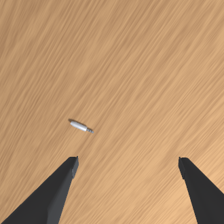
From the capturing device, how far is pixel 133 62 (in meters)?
0.295

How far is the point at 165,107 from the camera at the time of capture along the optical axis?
0.329 meters

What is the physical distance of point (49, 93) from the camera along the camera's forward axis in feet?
1.059

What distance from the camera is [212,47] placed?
0.923 feet

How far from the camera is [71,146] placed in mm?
368

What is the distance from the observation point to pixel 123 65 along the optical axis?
0.979 ft

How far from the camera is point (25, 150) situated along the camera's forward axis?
0.374 metres

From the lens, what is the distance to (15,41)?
0.943 feet
